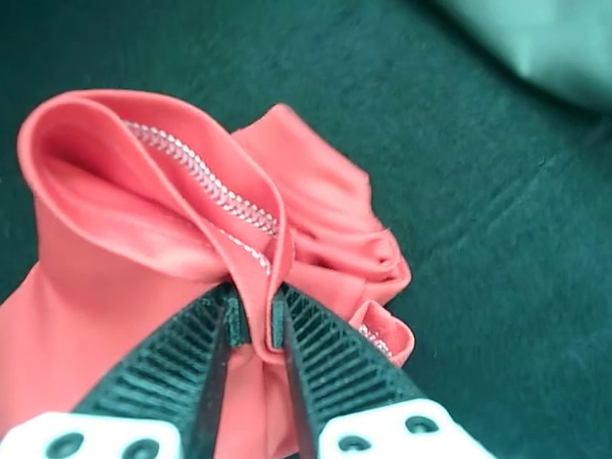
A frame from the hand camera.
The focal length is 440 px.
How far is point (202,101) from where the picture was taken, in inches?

7.4

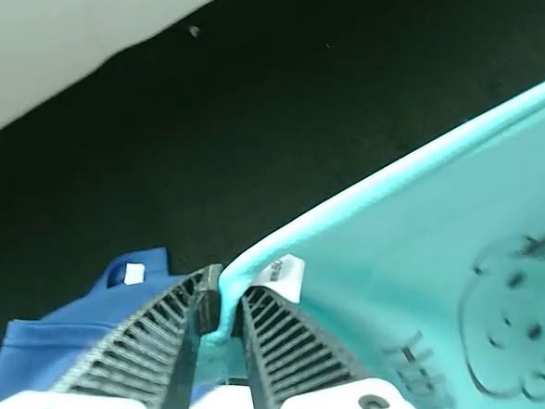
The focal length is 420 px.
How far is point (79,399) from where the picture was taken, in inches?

2.8

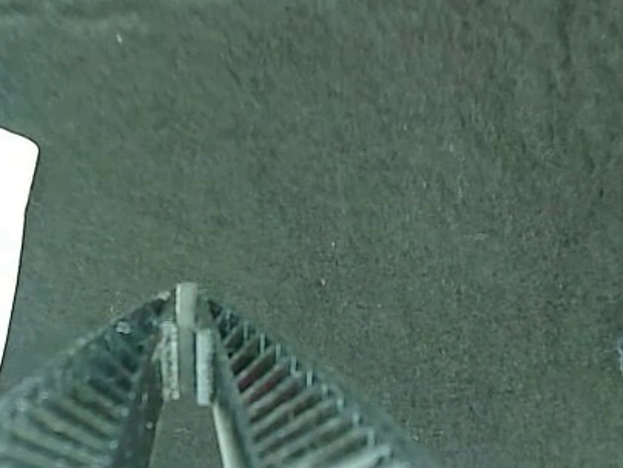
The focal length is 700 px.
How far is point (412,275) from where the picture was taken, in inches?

7.6

